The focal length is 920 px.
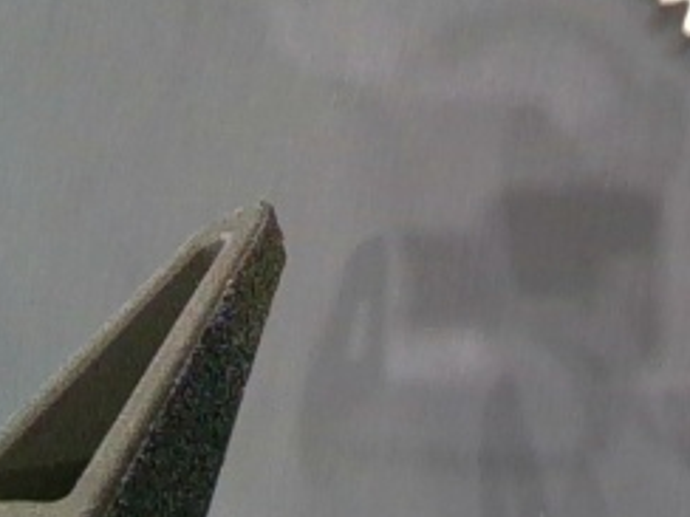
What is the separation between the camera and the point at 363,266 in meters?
0.214

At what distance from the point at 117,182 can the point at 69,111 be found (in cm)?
1.8

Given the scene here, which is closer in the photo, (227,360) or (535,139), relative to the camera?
(227,360)

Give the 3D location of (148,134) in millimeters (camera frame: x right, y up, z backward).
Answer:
(-42, 27, -218)

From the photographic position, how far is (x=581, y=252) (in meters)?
0.206

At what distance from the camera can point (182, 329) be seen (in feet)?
0.340

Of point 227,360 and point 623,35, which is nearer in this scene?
point 227,360

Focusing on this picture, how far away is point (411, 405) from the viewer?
0.215 meters

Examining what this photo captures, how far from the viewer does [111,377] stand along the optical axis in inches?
3.89

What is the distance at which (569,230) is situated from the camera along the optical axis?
0.206 m

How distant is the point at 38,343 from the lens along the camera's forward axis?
0.226 m

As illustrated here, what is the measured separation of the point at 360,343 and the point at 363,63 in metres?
0.063

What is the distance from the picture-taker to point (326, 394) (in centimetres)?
21.7

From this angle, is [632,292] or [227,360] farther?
[632,292]

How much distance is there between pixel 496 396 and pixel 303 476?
0.048 m

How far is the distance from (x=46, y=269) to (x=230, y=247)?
4.67 inches

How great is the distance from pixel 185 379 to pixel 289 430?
124 millimetres

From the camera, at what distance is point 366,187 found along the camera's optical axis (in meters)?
0.212

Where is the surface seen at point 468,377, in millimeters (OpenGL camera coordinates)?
(29, -28, -212)

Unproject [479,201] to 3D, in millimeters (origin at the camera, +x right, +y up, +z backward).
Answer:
(31, 13, -208)

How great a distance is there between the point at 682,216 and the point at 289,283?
91mm
